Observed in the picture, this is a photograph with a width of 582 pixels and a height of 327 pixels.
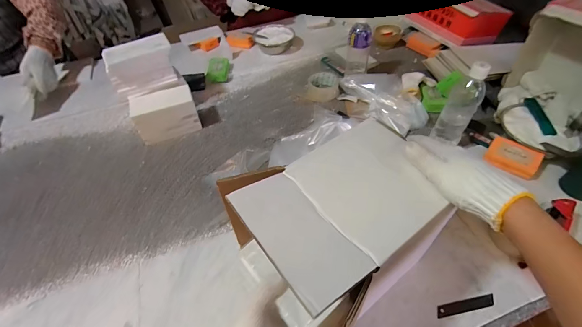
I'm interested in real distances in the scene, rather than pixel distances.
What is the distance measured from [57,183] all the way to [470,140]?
1.040m

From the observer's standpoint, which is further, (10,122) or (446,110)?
(10,122)

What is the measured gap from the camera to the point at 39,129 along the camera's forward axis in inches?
33.10

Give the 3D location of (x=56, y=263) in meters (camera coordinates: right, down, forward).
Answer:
(-0.459, 0.197, 0.551)

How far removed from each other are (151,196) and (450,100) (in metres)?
0.714

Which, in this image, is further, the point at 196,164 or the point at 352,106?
the point at 352,106

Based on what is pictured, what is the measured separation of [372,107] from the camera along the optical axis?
772 mm

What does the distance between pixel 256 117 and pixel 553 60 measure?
0.842 meters

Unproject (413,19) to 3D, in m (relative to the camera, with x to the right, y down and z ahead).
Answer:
(0.464, -0.544, 1.064)

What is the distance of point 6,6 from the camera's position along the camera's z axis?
105.3 cm

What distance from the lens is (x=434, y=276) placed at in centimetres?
48.7

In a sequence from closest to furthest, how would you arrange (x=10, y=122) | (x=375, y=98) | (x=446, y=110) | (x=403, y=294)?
(x=403, y=294) → (x=446, y=110) → (x=375, y=98) → (x=10, y=122)

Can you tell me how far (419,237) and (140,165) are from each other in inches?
26.43

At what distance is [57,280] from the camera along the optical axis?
0.528 m

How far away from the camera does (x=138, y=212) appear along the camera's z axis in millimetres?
626

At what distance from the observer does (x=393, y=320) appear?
0.450 m

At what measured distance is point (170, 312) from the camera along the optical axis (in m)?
0.472

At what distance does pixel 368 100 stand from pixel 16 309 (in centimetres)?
88.7

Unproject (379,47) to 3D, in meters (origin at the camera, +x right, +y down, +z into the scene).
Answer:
(0.333, -0.437, 1.055)

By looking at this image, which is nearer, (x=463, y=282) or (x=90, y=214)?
(x=463, y=282)

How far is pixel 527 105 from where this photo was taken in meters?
0.717

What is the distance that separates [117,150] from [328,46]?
2.623 feet

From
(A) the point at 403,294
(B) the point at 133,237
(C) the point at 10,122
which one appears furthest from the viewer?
(C) the point at 10,122
